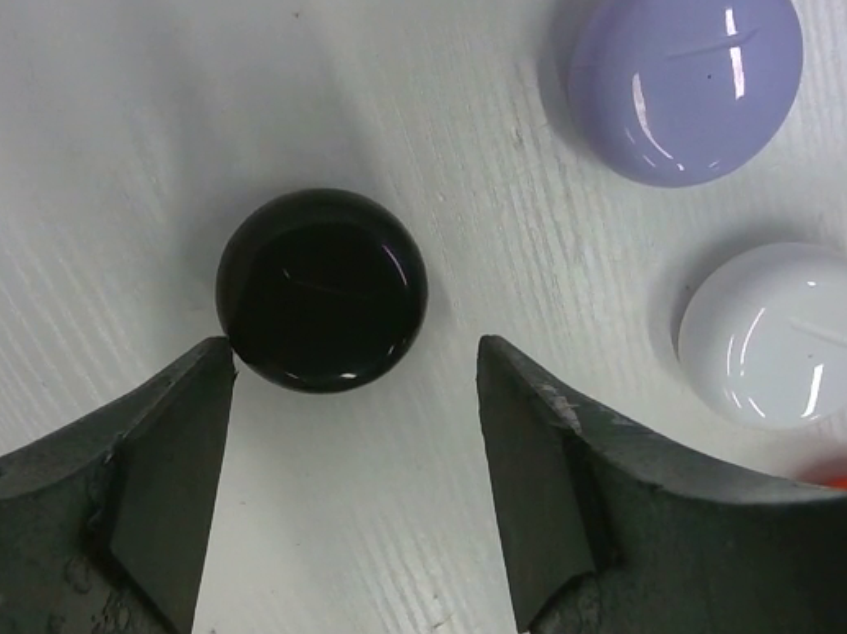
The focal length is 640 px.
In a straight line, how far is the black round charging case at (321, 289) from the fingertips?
Approximately 2.1 centimetres.
